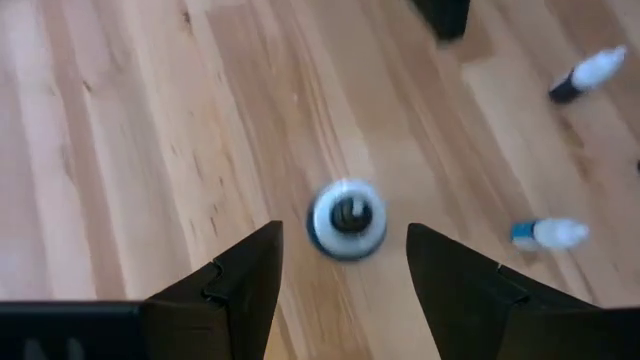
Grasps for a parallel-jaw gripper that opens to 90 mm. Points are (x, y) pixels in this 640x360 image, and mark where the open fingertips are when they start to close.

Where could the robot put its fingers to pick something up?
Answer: [[528, 196], [544, 274]]

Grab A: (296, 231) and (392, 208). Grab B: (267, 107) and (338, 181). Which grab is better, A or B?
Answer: A

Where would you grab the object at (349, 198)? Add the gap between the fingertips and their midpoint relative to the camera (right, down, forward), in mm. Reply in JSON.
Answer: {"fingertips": [[301, 192], [387, 261]], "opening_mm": 53, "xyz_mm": [10, 21, 158]}

